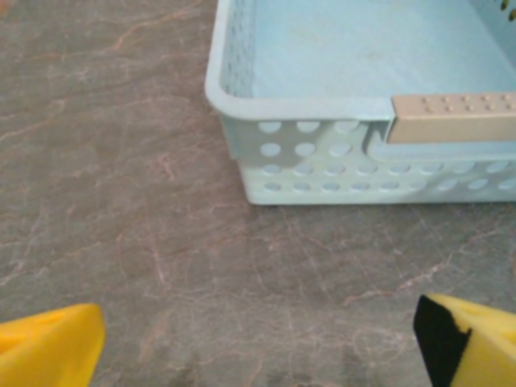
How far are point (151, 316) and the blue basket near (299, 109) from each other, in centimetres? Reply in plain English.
The estimated distance from the blue basket near (299, 109) to point (151, 316) is 12.1 centimetres.
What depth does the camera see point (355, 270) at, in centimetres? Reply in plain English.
From the lens, point (355, 270) is about 16.1 centimetres away.
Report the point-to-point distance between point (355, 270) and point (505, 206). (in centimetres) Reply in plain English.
In the real scene, point (355, 270) and point (505, 206) are separated by 9.4 centimetres, point to point.
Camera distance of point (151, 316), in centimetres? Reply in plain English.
The camera is separated from point (151, 316) by 15.6 centimetres.
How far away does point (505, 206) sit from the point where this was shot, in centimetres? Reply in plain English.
Point (505, 206) sits 17.4 centimetres from the camera.
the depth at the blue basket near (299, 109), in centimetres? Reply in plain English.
The blue basket near (299, 109) lies at roughly 10.7 centimetres from the camera.
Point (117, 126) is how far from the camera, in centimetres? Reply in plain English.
The depth of point (117, 126) is 23.0 centimetres.
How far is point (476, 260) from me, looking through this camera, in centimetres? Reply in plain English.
The distance from the camera to point (476, 260) is 15.9 centimetres.
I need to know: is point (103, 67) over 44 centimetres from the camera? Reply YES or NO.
NO
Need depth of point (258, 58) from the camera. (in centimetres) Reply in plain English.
The range from the camera to point (258, 58) is 25.5 centimetres.
